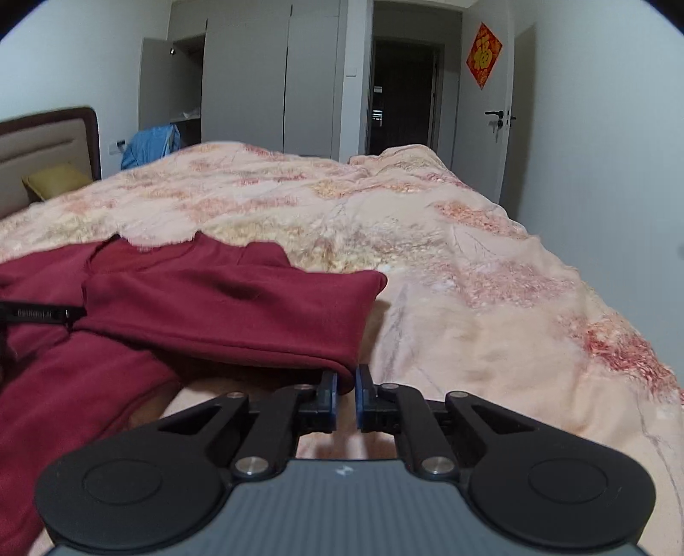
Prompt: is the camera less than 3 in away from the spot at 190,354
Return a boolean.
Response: False

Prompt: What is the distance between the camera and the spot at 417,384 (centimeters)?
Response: 17.6 cm

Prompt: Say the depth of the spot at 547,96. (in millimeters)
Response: 1471 mm

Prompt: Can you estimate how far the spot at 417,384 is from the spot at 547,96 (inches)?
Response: 89.7 in

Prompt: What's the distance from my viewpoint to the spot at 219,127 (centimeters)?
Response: 241.9 cm

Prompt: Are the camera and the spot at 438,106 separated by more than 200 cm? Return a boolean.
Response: True

